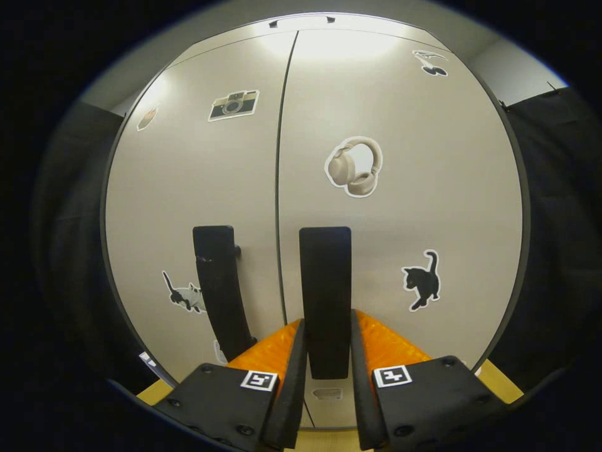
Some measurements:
<question>farther from camera: the surface at x=321, y=371 or the surface at x=219, y=158?
(A) the surface at x=219, y=158
(B) the surface at x=321, y=371</question>
<answer>A</answer>
<question>Depth to the surface at x=360, y=129, please.
(A) 63 centimeters
(B) 131 centimeters
(C) 30 centimeters
(D) 15 centimeters</question>
<answer>D</answer>
<question>Say how far the surface at x=360, y=129 is from the surface at x=256, y=321.
(A) 37 centimeters
(B) 64 centimeters
(C) 12 centimeters
(D) 21 centimeters</question>
<answer>D</answer>
<question>What's the depth to the surface at x=468, y=309?
(A) 22 centimeters
(B) 8 centimeters
(C) 14 centimeters
(D) 36 centimeters</question>
<answer>C</answer>
